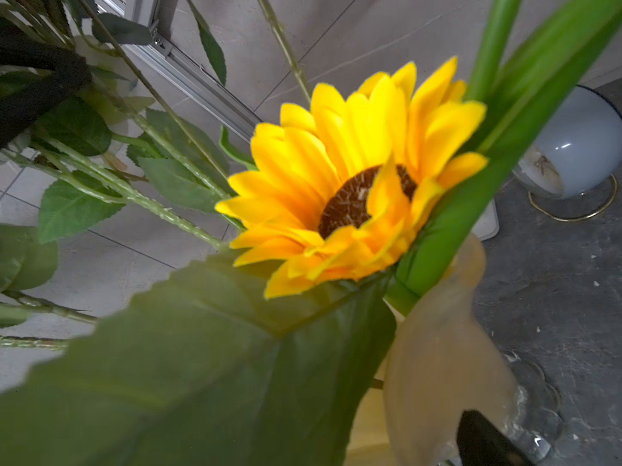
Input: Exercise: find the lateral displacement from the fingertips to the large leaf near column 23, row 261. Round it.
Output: Left 18 cm
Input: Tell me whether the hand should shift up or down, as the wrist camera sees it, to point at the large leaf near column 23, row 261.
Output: Up
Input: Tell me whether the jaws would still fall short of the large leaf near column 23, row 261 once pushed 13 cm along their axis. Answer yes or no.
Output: No
